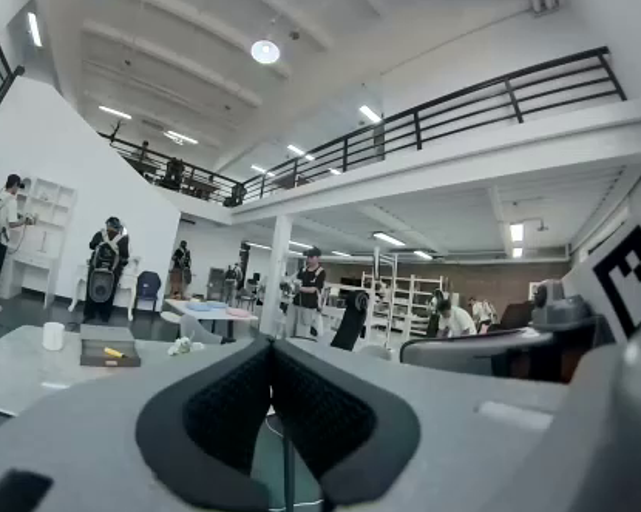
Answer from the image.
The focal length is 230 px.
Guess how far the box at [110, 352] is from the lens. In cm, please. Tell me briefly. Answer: The box at [110, 352] has a depth from the camera of 67.5cm.
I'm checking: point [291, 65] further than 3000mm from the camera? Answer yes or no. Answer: Yes.
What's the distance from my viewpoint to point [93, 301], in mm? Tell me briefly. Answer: The camera is separated from point [93, 301] by 2372mm.
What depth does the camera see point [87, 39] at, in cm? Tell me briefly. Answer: The range from the camera to point [87, 39] is 240.3cm.
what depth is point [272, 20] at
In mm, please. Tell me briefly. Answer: The camera sees point [272, 20] at a depth of 3314mm.
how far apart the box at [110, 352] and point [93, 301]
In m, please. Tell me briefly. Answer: Taking depth into account, the box at [110, 352] and point [93, 301] are 2.930m apart.
